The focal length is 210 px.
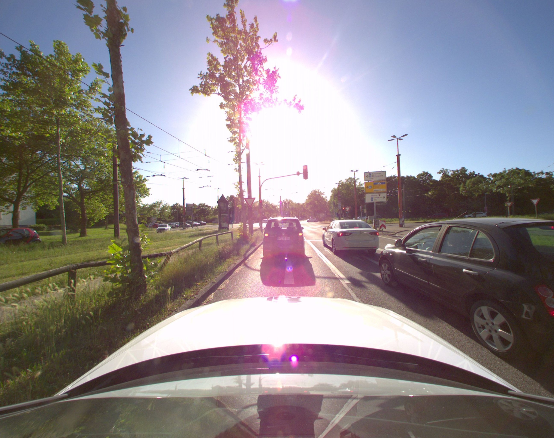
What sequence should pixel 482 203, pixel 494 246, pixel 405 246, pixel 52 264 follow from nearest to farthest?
pixel 494 246 → pixel 405 246 → pixel 52 264 → pixel 482 203

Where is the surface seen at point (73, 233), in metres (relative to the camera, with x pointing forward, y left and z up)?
(34.52, 34.58, -2.53)

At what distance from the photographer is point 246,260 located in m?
7.71

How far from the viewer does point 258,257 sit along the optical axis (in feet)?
27.2

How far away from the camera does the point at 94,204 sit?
32049 mm

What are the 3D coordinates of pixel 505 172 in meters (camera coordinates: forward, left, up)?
(32.01, -34.74, 6.96)

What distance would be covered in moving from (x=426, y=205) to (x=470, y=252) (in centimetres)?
7237

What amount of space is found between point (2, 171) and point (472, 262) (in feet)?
111

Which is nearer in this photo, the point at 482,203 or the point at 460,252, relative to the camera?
the point at 460,252

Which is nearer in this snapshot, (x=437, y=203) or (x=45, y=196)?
(x=45, y=196)

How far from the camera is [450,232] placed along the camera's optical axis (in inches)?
130

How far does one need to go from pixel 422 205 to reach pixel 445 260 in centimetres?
7275

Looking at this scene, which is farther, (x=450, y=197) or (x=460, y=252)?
(x=450, y=197)

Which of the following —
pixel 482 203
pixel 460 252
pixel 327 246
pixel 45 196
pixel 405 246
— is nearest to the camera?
pixel 460 252

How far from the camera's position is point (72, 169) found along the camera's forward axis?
23.5 m

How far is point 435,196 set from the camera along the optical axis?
70.9 metres

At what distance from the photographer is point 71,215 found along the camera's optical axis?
115 feet

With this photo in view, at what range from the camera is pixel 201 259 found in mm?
6149

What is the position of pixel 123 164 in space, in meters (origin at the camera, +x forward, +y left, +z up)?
(3.59, 2.72, 0.92)

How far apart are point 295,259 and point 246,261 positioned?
182 centimetres

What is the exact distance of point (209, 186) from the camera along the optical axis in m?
22.3

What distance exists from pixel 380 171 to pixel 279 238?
18293 mm

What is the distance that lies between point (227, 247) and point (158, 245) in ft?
20.7
